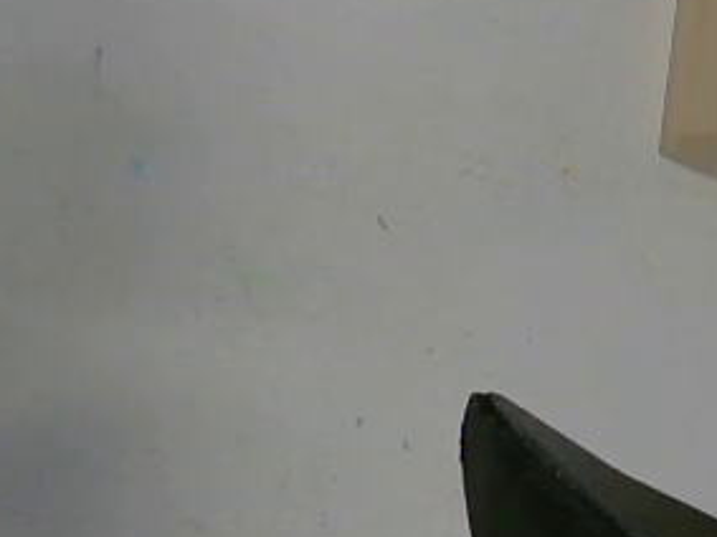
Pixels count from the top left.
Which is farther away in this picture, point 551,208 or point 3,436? point 551,208
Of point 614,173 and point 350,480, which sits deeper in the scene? point 614,173
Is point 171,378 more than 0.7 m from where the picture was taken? no
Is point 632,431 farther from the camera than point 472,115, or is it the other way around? point 632,431
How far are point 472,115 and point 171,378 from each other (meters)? 0.168
